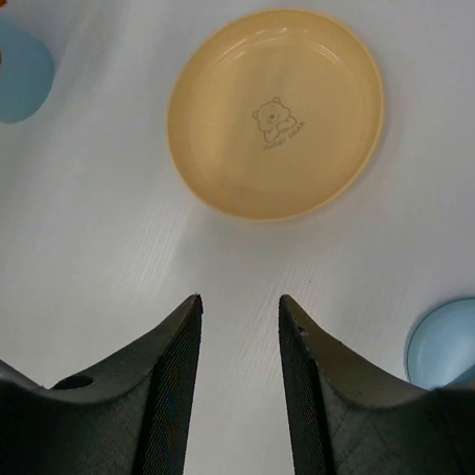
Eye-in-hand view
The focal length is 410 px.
true distance the lid at (451, 346) to the orange plate at (275, 112): 252 mm
the orange plate at (275, 112) physical width: 196 mm
farther target (the lid at (451, 346), the orange plate at (275, 112)): The orange plate
